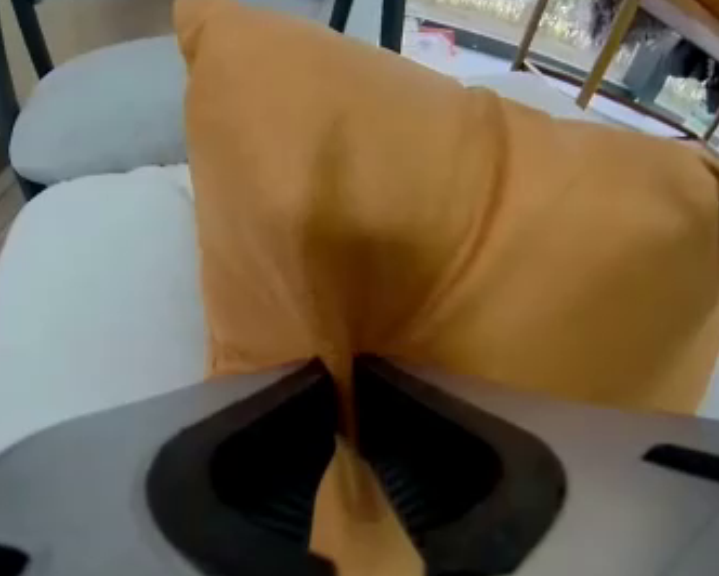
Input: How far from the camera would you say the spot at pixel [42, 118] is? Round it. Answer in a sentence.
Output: The depth of the spot at pixel [42, 118] is 7 inches.
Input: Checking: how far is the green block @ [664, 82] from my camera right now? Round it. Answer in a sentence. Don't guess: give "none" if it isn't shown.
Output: none
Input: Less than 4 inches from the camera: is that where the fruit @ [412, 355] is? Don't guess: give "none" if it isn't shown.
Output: none
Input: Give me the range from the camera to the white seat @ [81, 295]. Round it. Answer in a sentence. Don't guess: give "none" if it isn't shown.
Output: From where the picture was taken, the white seat @ [81, 295] is about 7 inches away.
